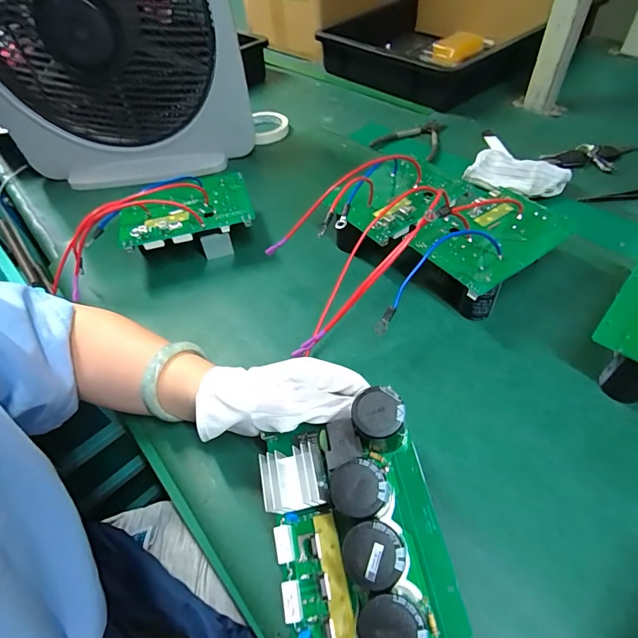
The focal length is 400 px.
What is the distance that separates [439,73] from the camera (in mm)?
689

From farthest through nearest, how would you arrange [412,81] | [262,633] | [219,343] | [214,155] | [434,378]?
[412,81]
[214,155]
[219,343]
[434,378]
[262,633]

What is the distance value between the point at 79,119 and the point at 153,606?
0.65 meters

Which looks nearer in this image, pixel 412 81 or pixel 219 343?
pixel 219 343

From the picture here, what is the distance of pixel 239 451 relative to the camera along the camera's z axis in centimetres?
34.3

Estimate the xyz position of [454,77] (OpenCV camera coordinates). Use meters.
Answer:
(0.229, -0.409, 0.683)

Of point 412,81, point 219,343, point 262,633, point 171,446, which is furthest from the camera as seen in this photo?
point 412,81

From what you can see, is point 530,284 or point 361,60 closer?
point 530,284

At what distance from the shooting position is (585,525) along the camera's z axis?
0.29 m

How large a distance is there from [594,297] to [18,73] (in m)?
0.77

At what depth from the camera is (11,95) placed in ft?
1.84

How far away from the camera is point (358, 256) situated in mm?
501

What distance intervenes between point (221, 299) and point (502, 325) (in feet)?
1.02

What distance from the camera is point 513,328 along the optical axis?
41.4 centimetres

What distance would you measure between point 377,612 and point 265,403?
0.14 m

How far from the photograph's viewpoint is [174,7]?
0.51m

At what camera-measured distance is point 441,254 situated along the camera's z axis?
0.41 m

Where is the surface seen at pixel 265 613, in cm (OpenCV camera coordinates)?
(-3.7, 20.0, 26.7)

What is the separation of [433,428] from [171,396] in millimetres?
224

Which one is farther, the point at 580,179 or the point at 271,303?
the point at 580,179

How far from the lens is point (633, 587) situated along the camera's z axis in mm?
264

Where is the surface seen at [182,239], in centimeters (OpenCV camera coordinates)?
(-15.9, -9.3, 46.6)

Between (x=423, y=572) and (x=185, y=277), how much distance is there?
15.64 inches
